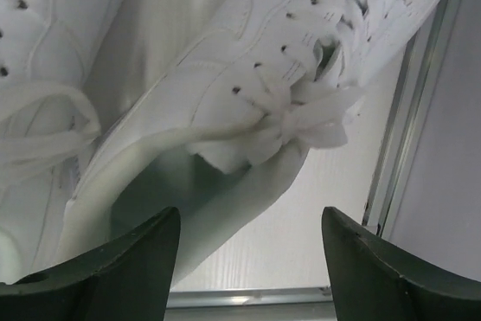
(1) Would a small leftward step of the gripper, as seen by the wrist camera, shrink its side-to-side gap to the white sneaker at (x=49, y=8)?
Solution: Yes
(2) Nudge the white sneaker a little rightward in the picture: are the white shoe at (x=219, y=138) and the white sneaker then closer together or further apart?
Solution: Closer together
